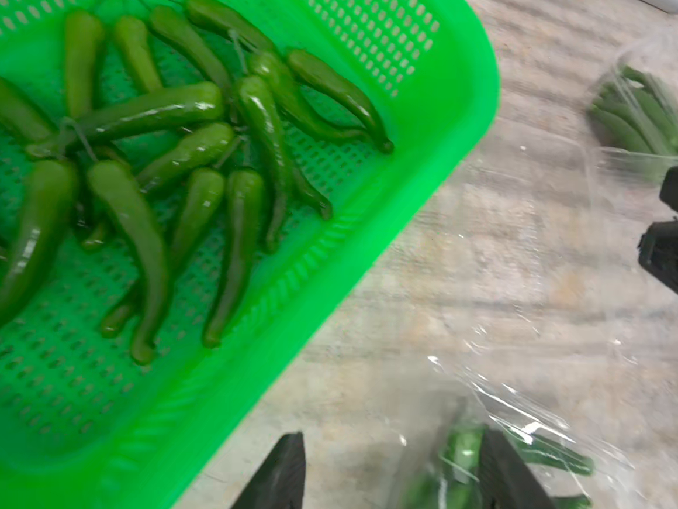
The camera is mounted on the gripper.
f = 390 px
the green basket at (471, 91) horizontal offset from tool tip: Right: 2.0in.
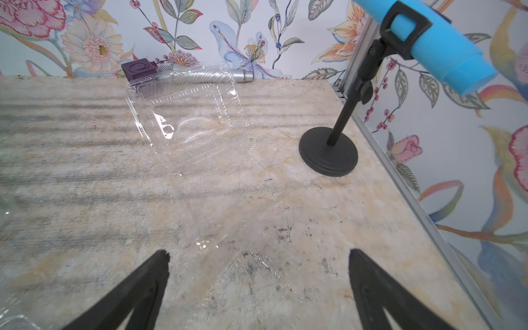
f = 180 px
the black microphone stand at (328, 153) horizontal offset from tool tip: Right: 5.2in.
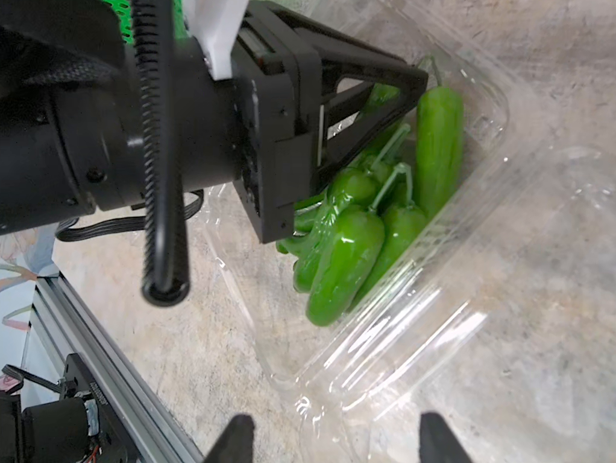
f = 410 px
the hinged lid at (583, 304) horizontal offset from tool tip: Right: 4.0in.
